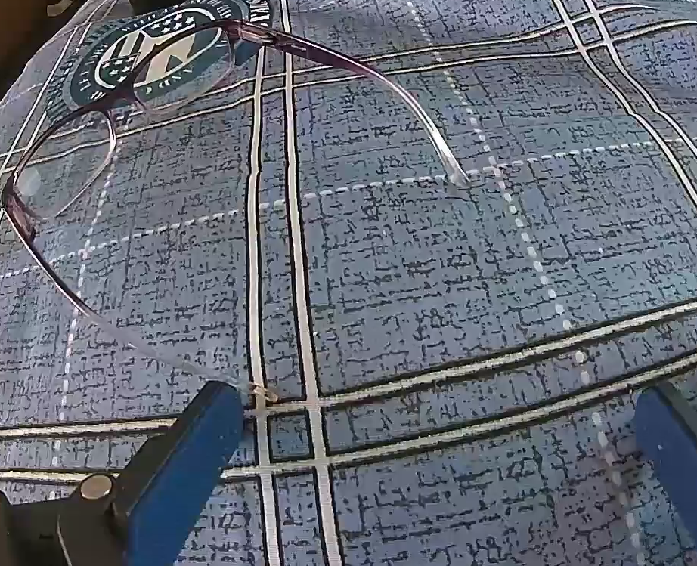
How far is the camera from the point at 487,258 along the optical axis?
0.133m

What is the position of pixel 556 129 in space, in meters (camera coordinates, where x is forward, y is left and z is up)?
(0.157, -0.078, 0.059)

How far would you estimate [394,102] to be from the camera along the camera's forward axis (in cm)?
17.9

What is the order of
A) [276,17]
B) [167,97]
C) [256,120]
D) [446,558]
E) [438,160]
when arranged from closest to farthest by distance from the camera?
1. [446,558]
2. [438,160]
3. [256,120]
4. [167,97]
5. [276,17]

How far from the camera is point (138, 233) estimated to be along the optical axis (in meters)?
0.162

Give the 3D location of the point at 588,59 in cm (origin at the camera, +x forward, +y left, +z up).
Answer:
(18.1, -11.1, 10.7)

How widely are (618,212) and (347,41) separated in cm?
15.6

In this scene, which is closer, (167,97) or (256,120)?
(256,120)

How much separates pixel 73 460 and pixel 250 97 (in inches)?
6.44

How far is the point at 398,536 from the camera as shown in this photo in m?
0.097

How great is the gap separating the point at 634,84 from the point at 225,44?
0.215m

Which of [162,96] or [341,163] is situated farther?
[162,96]

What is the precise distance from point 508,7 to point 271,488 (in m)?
0.230

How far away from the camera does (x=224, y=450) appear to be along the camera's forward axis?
0.345 feet

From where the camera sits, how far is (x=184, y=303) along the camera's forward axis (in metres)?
0.142

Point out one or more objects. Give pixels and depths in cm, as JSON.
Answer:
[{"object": "blue plaid cloth", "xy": [443, 210], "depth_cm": 14.5}]

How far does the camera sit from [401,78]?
0.188 m

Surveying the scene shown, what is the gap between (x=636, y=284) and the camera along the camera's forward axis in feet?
0.391
